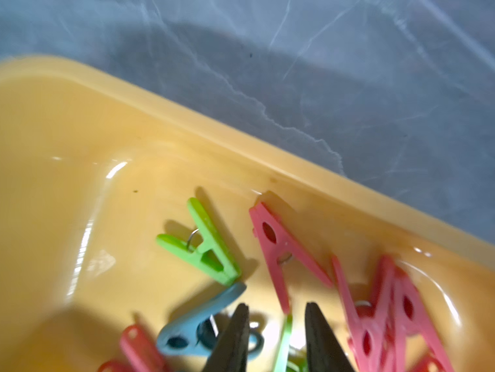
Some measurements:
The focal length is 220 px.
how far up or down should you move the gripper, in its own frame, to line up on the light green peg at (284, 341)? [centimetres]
It's 3.7 centimetres down.

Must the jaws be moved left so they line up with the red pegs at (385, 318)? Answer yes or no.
no

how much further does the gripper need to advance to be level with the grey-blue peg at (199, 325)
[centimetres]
Roughly 1.4 centimetres ahead of the tips.

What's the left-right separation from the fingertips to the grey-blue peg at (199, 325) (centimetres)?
It's 4.0 centimetres to the left.

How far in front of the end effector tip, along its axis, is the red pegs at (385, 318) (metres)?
0.009 metres from the fingertips.

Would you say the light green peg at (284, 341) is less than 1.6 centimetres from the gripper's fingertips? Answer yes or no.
no

